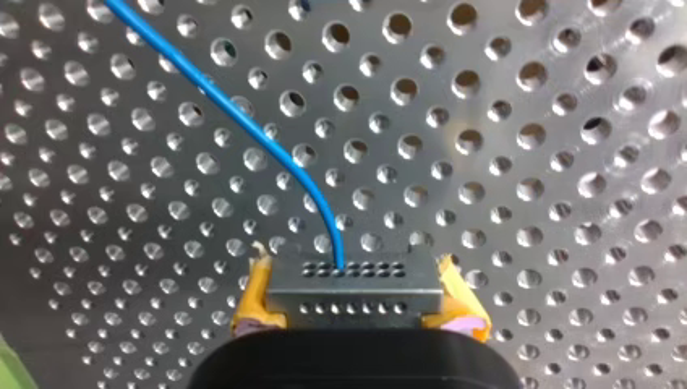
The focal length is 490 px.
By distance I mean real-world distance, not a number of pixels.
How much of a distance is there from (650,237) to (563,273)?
33 mm

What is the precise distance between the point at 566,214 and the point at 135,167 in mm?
169

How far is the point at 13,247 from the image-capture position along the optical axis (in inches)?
9.29

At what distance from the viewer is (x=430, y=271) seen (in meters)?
0.13

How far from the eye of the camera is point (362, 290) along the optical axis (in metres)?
0.12

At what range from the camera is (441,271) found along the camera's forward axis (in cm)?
13.2

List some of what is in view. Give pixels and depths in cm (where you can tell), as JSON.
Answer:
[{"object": "blue cable", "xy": [237, 114]}, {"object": "connector", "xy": [355, 286], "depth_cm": 12.2}]

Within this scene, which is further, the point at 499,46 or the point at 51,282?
the point at 51,282

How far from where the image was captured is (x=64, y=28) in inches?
6.87

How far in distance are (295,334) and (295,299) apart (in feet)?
0.10

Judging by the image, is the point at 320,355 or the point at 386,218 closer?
the point at 320,355

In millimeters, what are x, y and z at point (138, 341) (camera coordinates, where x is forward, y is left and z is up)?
(256, 108, -69)

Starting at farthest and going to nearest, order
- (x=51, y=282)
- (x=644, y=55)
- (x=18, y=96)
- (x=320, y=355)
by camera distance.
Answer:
1. (x=51, y=282)
2. (x=18, y=96)
3. (x=644, y=55)
4. (x=320, y=355)

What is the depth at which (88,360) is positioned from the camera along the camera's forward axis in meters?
0.27

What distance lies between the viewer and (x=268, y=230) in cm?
20.5

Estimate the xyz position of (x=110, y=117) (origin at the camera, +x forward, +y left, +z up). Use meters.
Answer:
(0.190, 0.091, 0.035)

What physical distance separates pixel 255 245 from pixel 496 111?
0.367 ft

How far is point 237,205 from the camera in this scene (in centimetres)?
20.1
